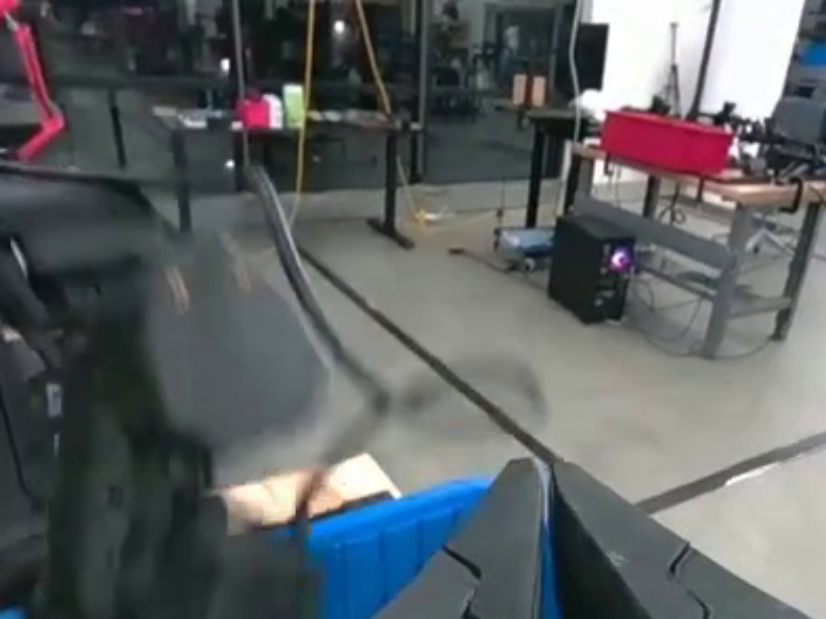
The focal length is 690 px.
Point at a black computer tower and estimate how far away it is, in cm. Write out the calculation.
Pixel: (592, 267)
Edge pixels: (584, 322), (598, 222)
Span in pixels = sqrt((598 - 584)**2 + (322 - 222)**2) = 101 px
Actual span ~ 55.0 cm
Depth = focal length * actual span / span in pixels = 690 * 55.0 / 101 = 375.7 cm
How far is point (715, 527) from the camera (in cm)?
227.2
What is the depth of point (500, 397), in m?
2.99
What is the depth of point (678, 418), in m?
2.91
